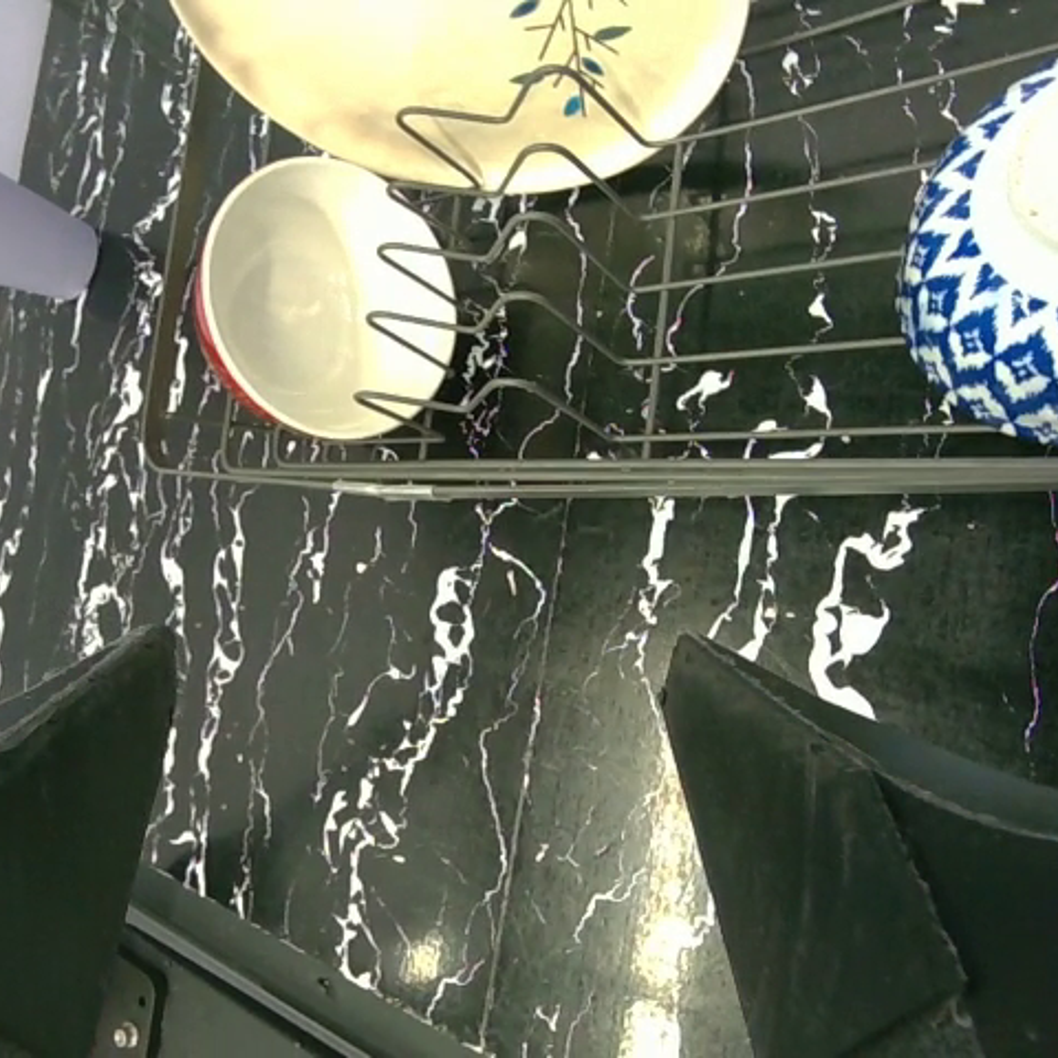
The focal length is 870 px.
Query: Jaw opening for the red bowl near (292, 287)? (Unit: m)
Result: about 0.116 m
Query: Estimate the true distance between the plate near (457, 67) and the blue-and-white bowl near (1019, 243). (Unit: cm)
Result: about 20.8 cm
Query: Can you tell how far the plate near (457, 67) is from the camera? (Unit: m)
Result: about 0.331 m
